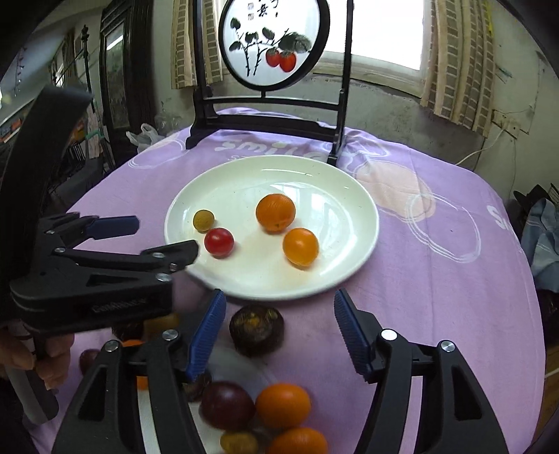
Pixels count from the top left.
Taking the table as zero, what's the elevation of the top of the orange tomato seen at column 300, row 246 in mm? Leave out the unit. 36
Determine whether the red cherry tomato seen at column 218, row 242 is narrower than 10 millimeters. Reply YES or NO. NO.
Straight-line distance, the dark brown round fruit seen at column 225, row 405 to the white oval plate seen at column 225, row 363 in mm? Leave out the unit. 52
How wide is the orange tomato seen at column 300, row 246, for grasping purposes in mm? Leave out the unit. 36
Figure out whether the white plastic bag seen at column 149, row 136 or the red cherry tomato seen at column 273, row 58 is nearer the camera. red cherry tomato
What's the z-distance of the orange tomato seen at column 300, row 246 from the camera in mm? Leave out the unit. 203
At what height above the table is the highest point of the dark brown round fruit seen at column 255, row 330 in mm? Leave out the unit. 24
